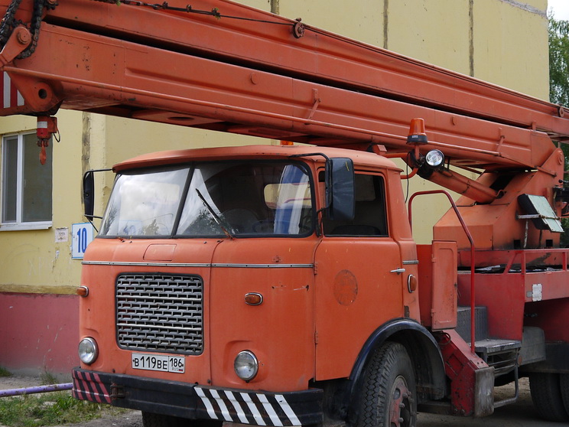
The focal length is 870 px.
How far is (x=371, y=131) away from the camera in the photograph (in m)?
7.44

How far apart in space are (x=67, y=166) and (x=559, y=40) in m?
39.3

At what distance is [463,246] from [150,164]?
148 inches

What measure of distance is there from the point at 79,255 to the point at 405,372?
6189 mm

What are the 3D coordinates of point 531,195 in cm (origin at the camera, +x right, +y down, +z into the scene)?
(269, -20, 945)

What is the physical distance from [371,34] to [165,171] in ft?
31.8

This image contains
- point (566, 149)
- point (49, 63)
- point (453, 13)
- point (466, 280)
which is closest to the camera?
point (49, 63)

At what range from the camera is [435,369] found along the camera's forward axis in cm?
679

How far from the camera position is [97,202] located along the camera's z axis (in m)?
11.3

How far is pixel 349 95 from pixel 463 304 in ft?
7.07

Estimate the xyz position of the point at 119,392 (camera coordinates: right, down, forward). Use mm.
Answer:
(-1166, 1269, 6197)

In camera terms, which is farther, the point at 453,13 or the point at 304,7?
the point at 453,13

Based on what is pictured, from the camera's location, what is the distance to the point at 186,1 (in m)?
6.02

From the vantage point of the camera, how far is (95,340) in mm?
6442

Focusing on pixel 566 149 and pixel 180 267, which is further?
pixel 566 149

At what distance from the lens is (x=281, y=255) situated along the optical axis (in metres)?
5.75

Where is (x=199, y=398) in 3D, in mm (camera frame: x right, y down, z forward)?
(-560, 1224, 5792)

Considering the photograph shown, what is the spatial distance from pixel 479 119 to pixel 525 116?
102 centimetres

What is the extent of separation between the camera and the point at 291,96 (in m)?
6.70

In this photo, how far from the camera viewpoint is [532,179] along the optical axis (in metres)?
9.56

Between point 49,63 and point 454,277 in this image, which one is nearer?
point 49,63

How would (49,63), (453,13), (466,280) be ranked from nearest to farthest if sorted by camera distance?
(49,63)
(466,280)
(453,13)

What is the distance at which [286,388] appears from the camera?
5.64 m
